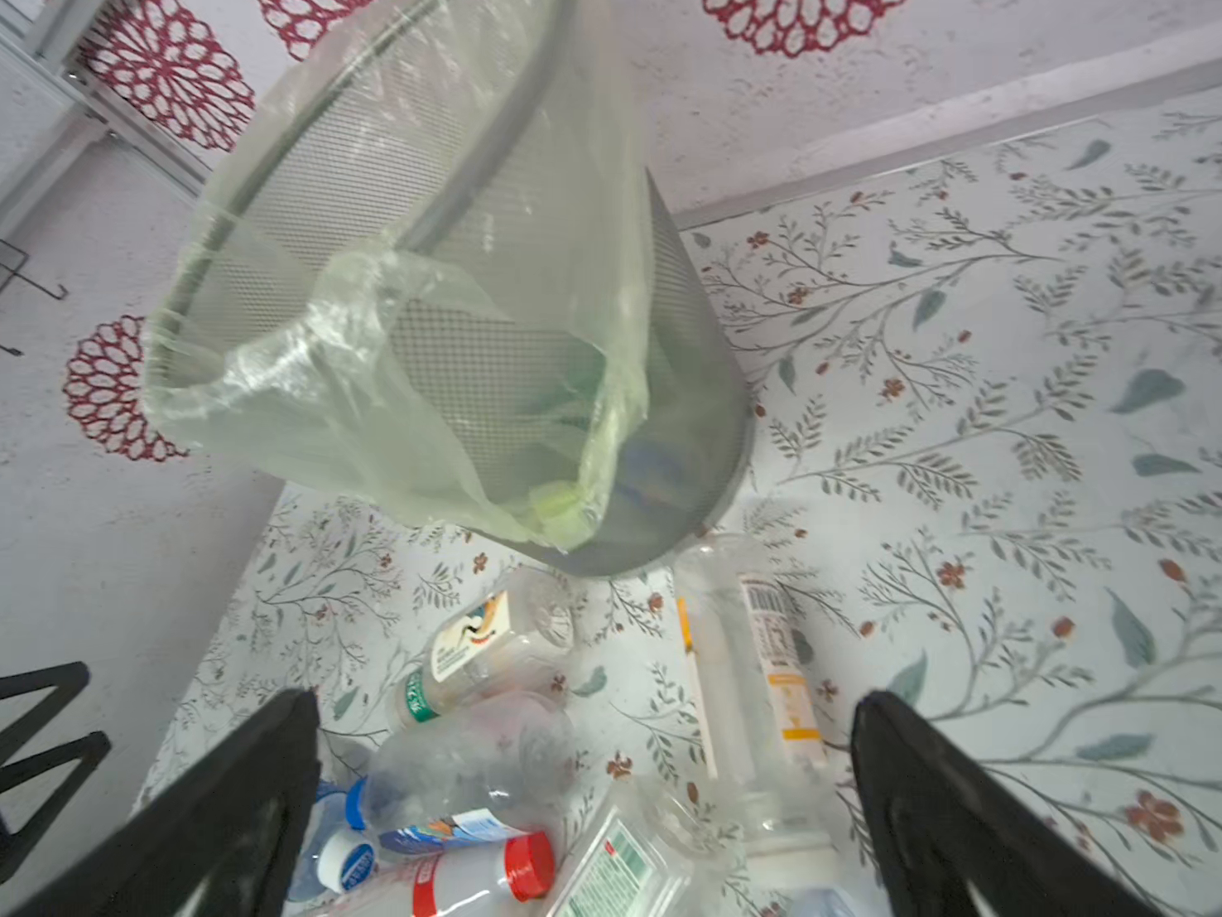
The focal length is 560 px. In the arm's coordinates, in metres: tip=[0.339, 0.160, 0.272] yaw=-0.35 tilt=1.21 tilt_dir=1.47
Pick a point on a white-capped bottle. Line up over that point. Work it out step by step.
White-capped bottle: pixel (752, 691)
Spot straight below the gripper: (875, 816)
Error right in the picture: about -0.033 m
Error up in the picture: about 0.047 m
Picture right, in the arm's axes = (cos(yaw), sin(yaw)) = (cos(-0.35), sin(-0.35)) = (0.939, -0.343)
Picture up, in the arm's axes = (-sin(yaw), cos(yaw)) = (0.343, 0.939)
Move = error right * picture right + error up * picture up = -0.033 * (0.939, -0.343) + 0.047 * (0.343, 0.939) = (-0.015, 0.055) m
Goal = tip + move = (0.339, 0.160) + (-0.015, 0.055) = (0.324, 0.215) m
Length of the move = sqrt((-0.015)^2 + 0.055^2) = 0.057 m
Lined up already (within 0.02 m)? 0.057 >= 0.02, so no
